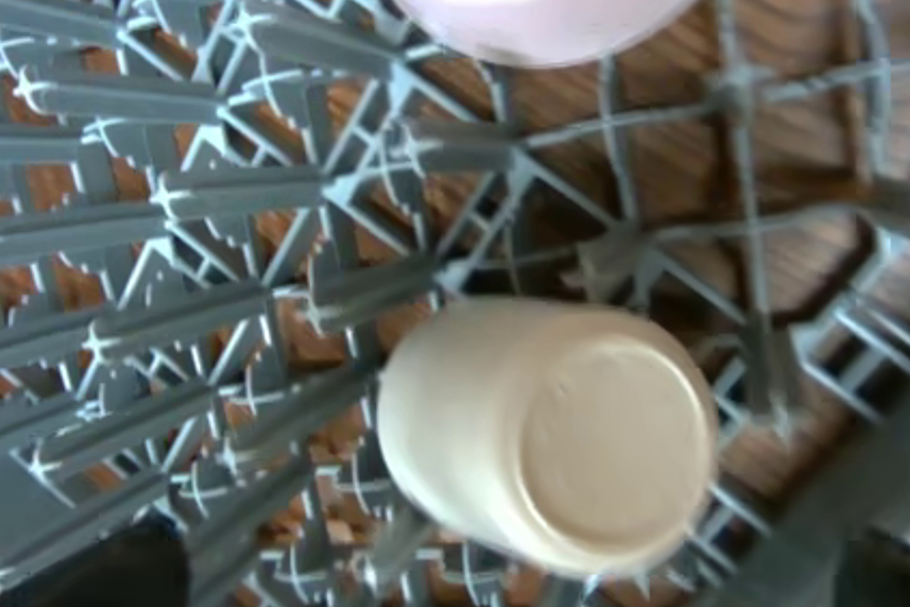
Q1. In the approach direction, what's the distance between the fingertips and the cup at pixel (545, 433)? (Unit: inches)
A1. about 1.9 in

